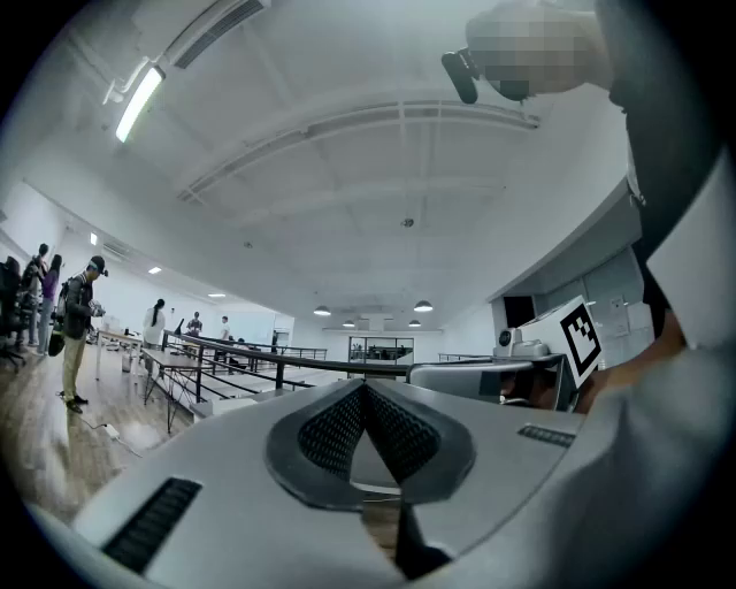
<question>Given pixel [492, 199] and pixel [465, 239], return the one farther from the camera.</question>
<answer>Pixel [465, 239]</answer>
<question>How far does pixel [400, 231] lie from the point of view of this shot?</question>
<answer>3.57 meters</answer>
<question>quick check: pixel [527, 267] or pixel [283, 227] closer to cam?</question>
<answer>Pixel [527, 267]</answer>
<question>How far is it from pixel [400, 231] over to pixel [527, 267]?</question>
<answer>2.45 meters</answer>
